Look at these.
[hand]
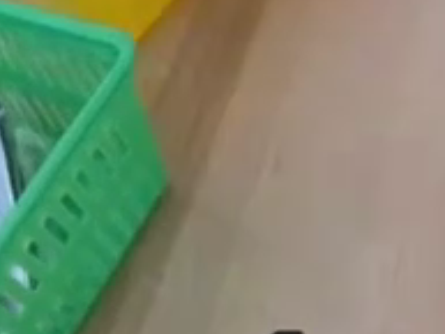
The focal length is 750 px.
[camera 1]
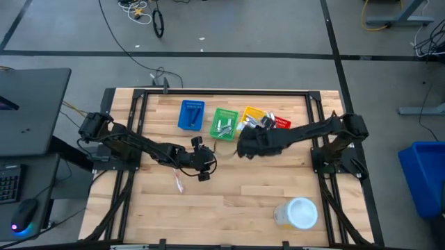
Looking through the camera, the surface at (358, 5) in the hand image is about ten inches away.
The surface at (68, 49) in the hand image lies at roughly eight inches from the camera.
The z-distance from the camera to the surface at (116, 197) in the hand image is eight inches.
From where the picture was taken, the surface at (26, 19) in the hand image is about eight inches away.
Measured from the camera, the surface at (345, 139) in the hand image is nine inches away.
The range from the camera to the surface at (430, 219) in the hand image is eight inches.
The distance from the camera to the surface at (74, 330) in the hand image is nine inches.
